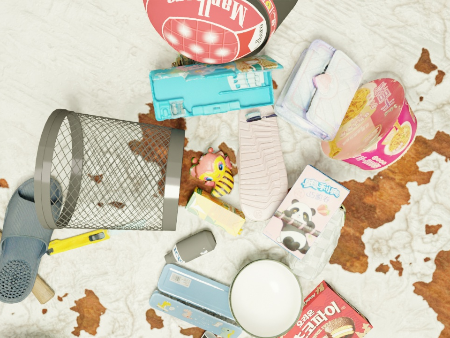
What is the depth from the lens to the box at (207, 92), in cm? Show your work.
Edge pixels: (150, 83), (282, 66)
Physical size parallel to the image plane ≈ 23.7 cm
Size in the image = √((282 − 150)² + (83 − 66)²) = 133 px
Focal length ≈ 430 px
Depth = focal length × physical size ÷ size in the image = 430 × 23.7 ÷ 133 = 76.6 cm
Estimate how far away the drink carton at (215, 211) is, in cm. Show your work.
Edge pixels: (190, 198), (242, 226)
Physical size parallel to the image plane ≈ 12.0 cm
Size in the image = √((242 − 190)² + (226 − 198)²) = 59 px
Depth = focal length × physical size ÷ size in the image = 430 × 12.0 ÷ 59 = 87.5 cm
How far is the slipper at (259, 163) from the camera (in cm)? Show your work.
Edge pixels: (259, 107), (265, 220)
Physical size parallel to the image plane ≈ 22.5 cm
Size in the image = √((265 − 259)² + (220 − 107)²) = 113 px
Depth = focal length × physical size ÷ size in the image = 430 × 22.5 ÷ 113 = 85.6 cm
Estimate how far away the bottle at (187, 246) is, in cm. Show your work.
Edge pixels: (165, 260), (214, 237)
Physical size parallel to the image plane ≈ 11.2 cm
Size in the image = √((214 − 165)² + (260 − 237)²) = 54 px
Depth = focal length × physical size ÷ size in the image = 430 × 11.2 ÷ 54 = 89.2 cm
